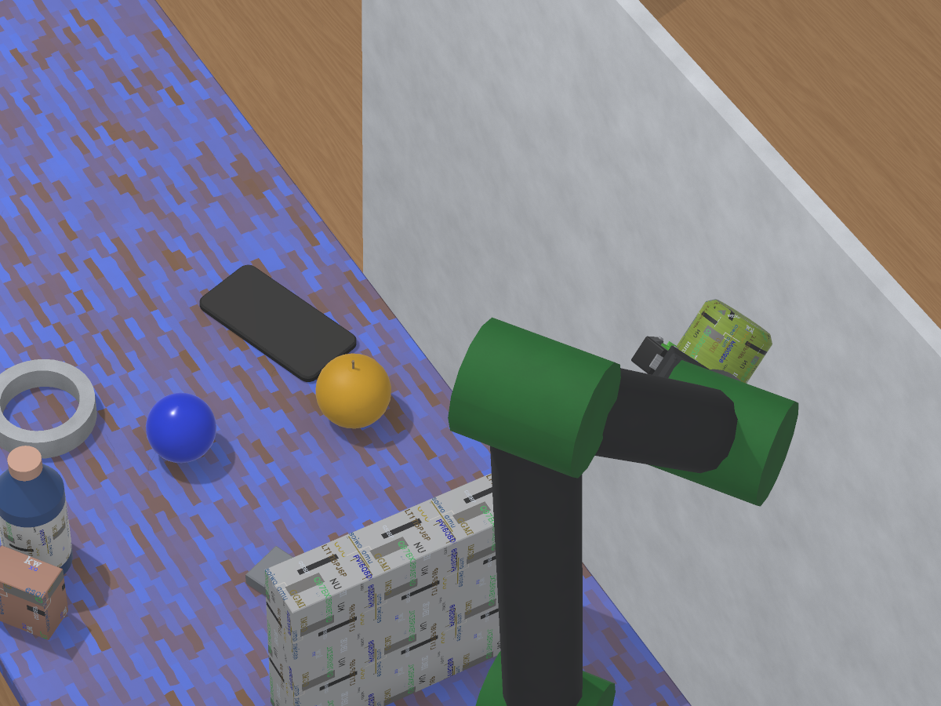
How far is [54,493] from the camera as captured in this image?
102.51 inches

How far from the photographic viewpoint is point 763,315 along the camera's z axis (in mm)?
2899

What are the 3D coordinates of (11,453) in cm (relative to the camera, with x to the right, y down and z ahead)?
(-40.8, 8.9, 258.6)

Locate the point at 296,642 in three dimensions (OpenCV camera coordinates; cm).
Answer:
(-14.7, 24.4, 244.8)

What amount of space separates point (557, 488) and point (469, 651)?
60.0 cm

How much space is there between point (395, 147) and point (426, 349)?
0.309 m

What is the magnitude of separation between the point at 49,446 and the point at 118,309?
0.198 m

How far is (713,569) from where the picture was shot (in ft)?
10.642

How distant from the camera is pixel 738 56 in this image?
4471 mm

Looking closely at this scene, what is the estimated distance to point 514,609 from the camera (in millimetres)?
2180

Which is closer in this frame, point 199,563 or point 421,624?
point 421,624

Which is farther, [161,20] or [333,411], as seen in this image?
[161,20]

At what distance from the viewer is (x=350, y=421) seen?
2.770m

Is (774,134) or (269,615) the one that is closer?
(269,615)

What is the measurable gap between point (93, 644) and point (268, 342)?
1.269ft

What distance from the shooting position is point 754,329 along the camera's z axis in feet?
8.150

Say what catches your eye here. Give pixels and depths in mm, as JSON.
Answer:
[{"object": "bottle", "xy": [34, 509], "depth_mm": 2594}]

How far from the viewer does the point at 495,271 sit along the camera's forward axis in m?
3.480
